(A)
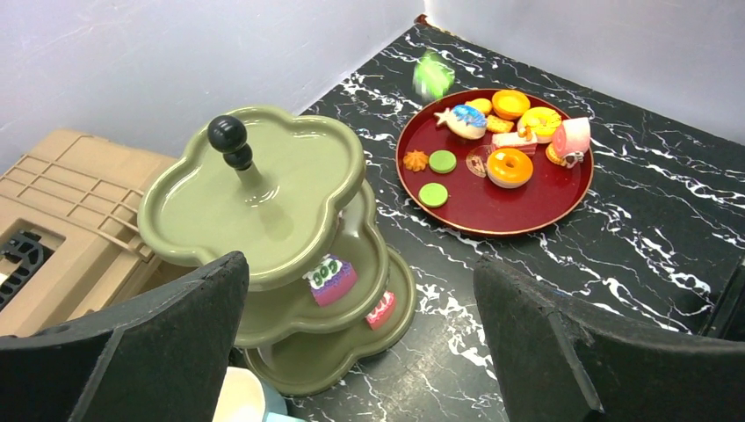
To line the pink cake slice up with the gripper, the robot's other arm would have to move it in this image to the right.
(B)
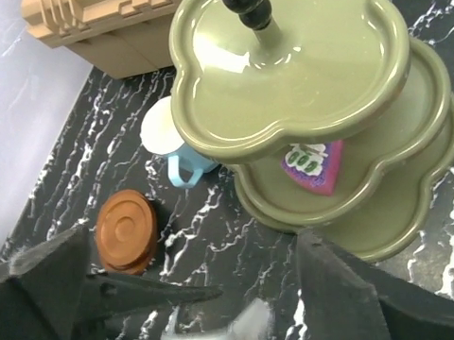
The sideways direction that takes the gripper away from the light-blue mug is right.
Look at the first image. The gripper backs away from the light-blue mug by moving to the right.
